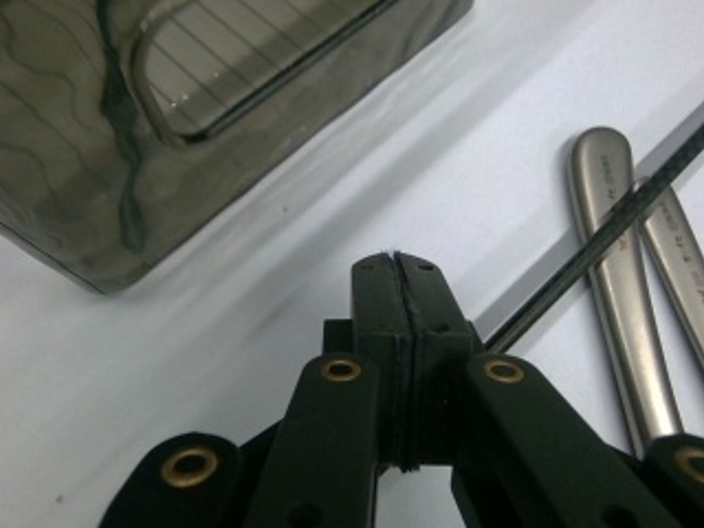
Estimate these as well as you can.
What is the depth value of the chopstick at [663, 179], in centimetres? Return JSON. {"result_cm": 13.9}
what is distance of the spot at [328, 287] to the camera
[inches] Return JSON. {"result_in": 5.1}
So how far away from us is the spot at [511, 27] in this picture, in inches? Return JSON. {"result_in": 6.4}
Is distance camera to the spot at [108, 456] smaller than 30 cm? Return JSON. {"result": true}
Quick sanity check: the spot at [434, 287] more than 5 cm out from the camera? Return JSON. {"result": true}
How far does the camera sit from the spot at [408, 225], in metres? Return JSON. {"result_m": 0.137}
